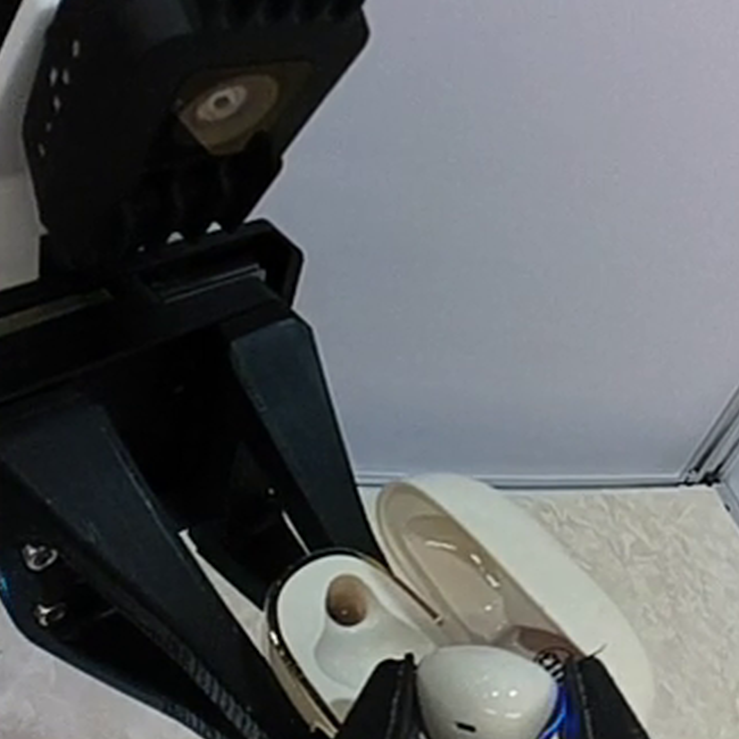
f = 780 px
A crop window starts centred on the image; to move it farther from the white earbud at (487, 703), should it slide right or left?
left
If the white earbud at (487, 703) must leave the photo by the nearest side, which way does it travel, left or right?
right
